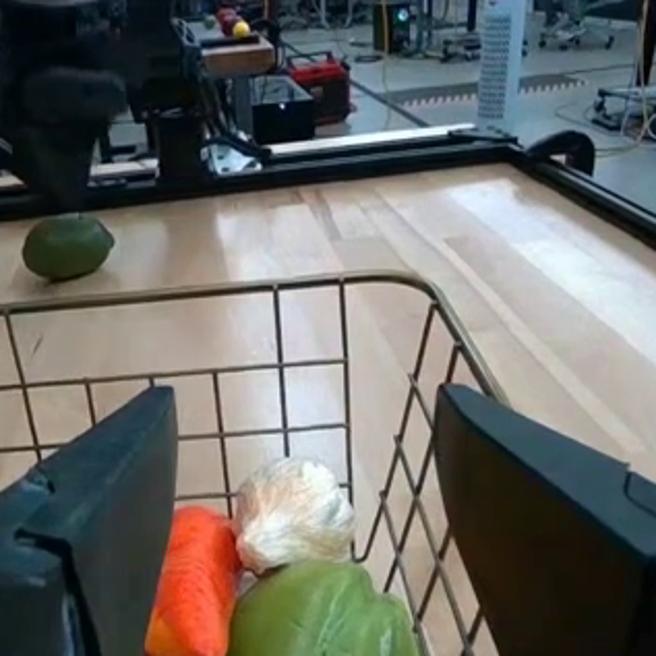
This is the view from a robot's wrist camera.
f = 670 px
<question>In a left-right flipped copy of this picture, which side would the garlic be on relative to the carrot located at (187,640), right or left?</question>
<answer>left</answer>
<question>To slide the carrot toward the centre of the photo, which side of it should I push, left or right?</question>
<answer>left</answer>
